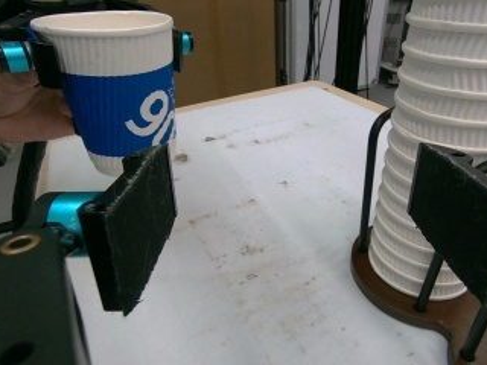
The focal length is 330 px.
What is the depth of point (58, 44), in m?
0.165
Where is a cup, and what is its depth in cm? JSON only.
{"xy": [113, 44], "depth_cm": 16.5}
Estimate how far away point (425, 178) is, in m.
0.102
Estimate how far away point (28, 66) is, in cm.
17.3
